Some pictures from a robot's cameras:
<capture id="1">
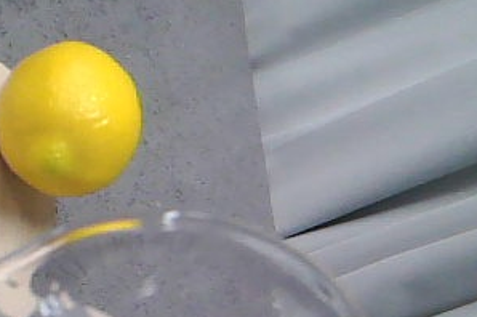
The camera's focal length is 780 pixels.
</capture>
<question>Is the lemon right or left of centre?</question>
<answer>Left</answer>
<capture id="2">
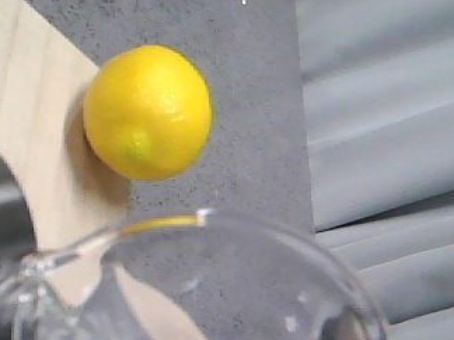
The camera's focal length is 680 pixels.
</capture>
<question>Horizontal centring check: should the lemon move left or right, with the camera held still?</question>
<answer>Right</answer>
